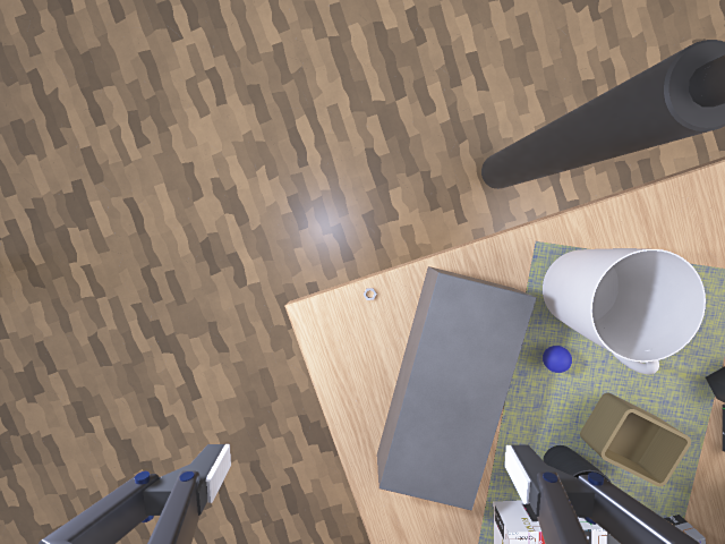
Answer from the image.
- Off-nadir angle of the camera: 6 deg
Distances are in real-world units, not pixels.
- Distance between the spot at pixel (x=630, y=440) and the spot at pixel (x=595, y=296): 175 mm
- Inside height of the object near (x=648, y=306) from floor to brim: 106 mm
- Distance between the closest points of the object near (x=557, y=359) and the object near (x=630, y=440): 63 mm
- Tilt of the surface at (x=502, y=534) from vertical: 0 deg
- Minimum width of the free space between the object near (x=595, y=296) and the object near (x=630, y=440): 51 mm
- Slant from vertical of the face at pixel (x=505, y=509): 0 deg
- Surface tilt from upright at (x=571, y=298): 3 deg
